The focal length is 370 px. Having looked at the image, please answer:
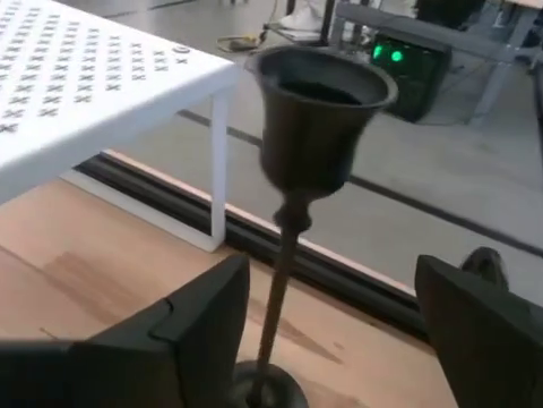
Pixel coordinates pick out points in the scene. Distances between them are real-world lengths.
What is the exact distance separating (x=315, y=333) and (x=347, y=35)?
9.596ft

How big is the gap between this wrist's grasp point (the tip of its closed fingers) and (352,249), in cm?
143.5

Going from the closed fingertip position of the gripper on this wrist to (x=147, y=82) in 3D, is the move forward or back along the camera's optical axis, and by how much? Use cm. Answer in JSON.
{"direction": "forward", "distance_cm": 7.5}

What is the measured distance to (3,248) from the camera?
0.962 feet

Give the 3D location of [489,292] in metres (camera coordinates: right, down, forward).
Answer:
(0.047, 0.019, 0.075)

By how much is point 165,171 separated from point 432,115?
1923 millimetres

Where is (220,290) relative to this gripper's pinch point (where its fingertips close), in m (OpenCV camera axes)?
(-0.030, -0.001, -0.029)

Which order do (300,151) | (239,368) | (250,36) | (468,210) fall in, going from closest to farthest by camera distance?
(300,151) < (239,368) < (468,210) < (250,36)

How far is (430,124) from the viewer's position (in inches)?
98.30

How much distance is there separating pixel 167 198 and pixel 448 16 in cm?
278.2

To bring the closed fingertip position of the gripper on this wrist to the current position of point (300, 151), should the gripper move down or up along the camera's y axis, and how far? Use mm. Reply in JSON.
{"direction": "up", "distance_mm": 31}

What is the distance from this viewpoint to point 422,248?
154.4 centimetres

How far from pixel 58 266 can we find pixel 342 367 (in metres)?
0.218

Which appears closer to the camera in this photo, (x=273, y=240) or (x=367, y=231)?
(x=273, y=240)

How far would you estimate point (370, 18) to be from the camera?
2451 millimetres

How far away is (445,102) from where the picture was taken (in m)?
2.777

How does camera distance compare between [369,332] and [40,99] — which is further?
[369,332]

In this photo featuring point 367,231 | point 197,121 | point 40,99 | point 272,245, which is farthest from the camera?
point 197,121

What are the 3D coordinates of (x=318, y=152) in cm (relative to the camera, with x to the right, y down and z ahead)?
(1.0, -1.1, 8.0)

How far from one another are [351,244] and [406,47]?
1.482 m

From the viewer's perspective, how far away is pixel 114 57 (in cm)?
20.2

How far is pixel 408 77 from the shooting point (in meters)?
2.348

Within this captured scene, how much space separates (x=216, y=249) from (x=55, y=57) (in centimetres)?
17.4

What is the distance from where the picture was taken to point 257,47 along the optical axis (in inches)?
125.42

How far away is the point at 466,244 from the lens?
1594 millimetres

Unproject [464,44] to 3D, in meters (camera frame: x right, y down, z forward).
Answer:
(1.227, -1.011, 2.255)

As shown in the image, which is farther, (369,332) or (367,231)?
(367,231)
